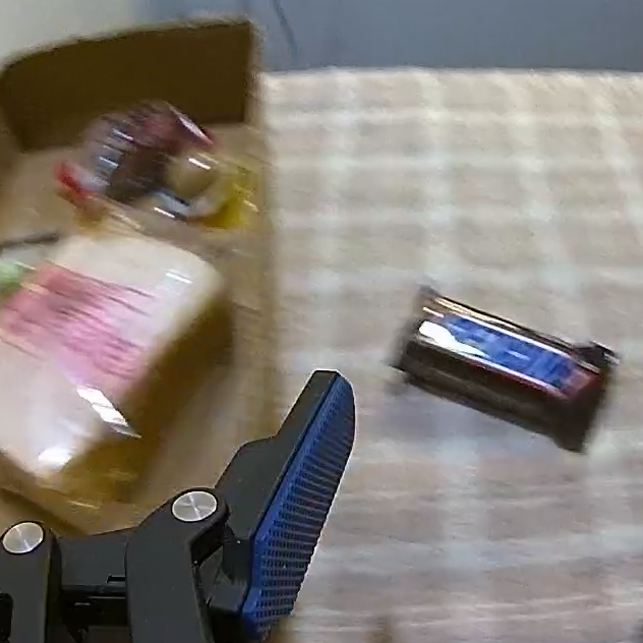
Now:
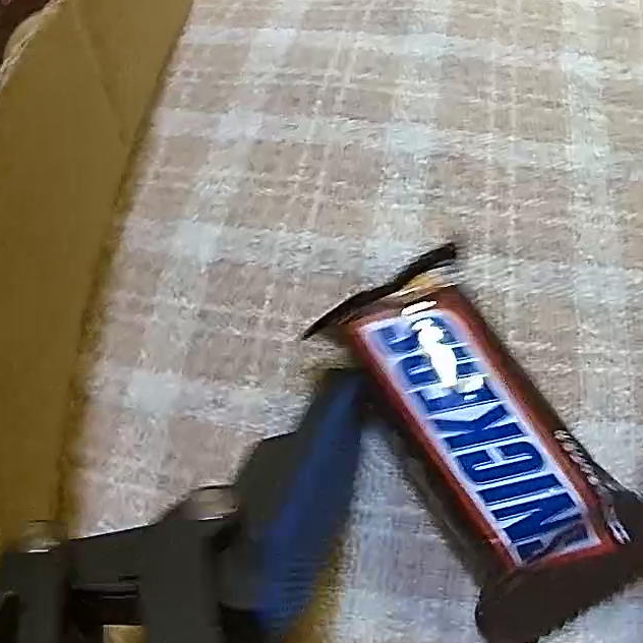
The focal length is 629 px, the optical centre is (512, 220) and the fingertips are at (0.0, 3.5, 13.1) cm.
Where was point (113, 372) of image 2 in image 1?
[288, 356]
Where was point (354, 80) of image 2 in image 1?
[396, 185]
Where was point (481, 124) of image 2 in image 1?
[477, 201]
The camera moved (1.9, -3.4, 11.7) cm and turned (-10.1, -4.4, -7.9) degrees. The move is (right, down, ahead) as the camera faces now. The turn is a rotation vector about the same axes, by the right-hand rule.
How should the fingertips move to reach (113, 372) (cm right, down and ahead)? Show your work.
In image 1: (288, 356)
Lens distortion: too large to triangulate
Depth by eye ≈ 11.5 cm
Right of the camera ≈ -8.8 cm
Down from the camera ≈ 3.4 cm
From the fingertips = (right, down, depth) - fingertips = (-8.8, 3.4, 11.5) - (0.0, 3.5, 13.1) = (-8.8, -0.1, -1.6) cm
Between the fingers? no
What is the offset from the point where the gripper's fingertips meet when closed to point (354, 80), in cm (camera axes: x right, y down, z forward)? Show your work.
In image 1: (396, 185)
Lens distortion: small
Corrected for the turn = (396, 185) rotated by (10.1, 4.4, 7.9) degrees = (457, 60)
Shift in x = 457 - 354 = 103 px
Pixels from centre = 457 - 512 = -55 px
Depth = (focal length × move right - pixels from centre × move ahead) / shift = (629 × 1.9 - (-55) × 11.7) / 103 = (1195.1 - (-643.5)) / 103 = 1838.6 / 103 = 17.9 cm
Right of the camera ≈ -4.7 cm
Down from the camera ≈ -4.1 cm
From the fingertips = (right, down, depth) - fingertips = (-4.7, -4.1, 17.9) - (0.0, 3.5, 13.1) = (-4.7, -7.6, 4.8) cm
Between the fingers? no
